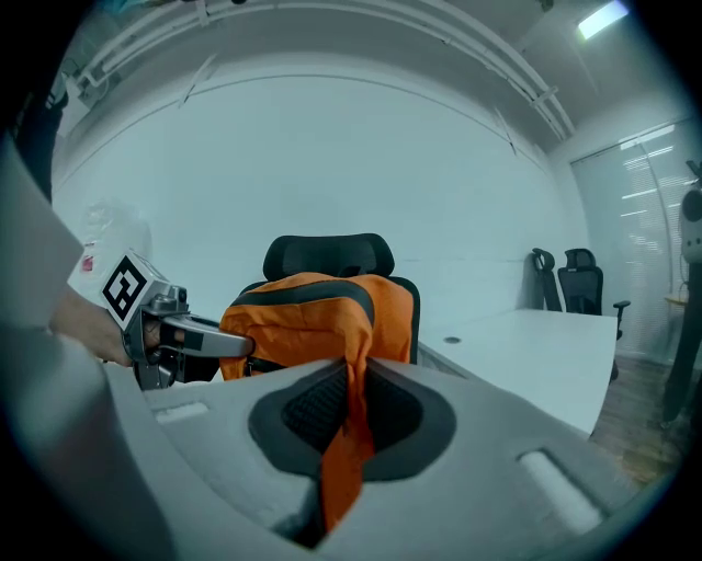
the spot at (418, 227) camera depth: 67.4 cm
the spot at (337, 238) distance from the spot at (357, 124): 60.3 cm
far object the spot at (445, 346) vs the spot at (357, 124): The spot at (357, 124)
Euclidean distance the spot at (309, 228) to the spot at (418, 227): 45.1 cm
